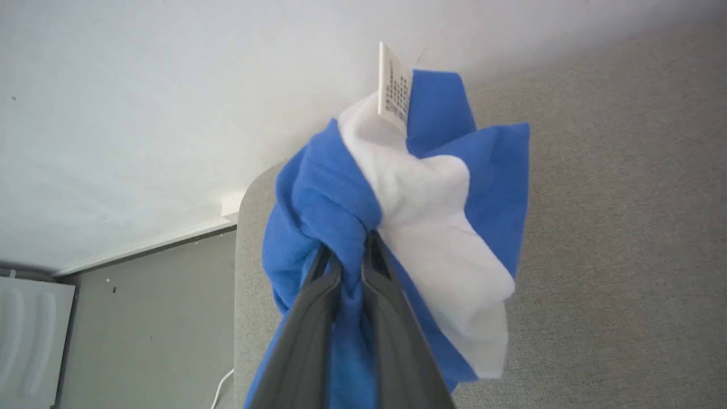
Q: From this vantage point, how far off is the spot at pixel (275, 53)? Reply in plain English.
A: Roughly 14.5 inches from the viewpoint.
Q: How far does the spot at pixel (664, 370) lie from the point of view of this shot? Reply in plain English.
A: Somewhere near 7.4 inches.
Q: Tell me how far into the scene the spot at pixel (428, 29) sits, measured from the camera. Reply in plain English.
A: Its depth is about 14.0 inches.
